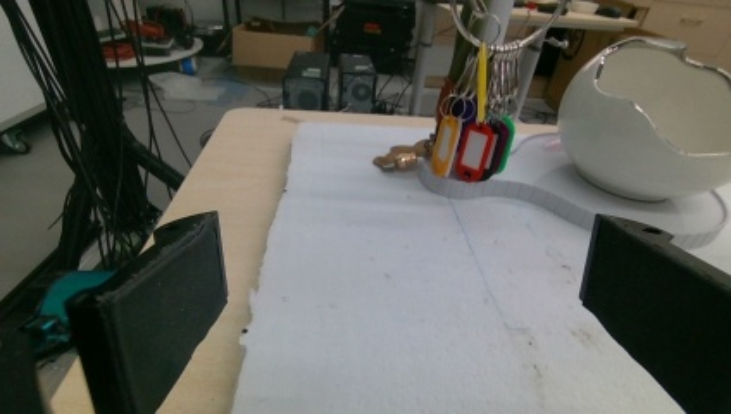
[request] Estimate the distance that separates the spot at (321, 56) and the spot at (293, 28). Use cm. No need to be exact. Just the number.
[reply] 93
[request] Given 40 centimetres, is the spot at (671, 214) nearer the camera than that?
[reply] Yep.
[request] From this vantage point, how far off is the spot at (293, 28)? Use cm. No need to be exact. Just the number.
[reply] 246
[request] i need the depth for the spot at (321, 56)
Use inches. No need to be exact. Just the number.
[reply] 68
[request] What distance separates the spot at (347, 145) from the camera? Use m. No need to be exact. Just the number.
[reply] 0.36
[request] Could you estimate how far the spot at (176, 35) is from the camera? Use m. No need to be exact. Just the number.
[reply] 2.40
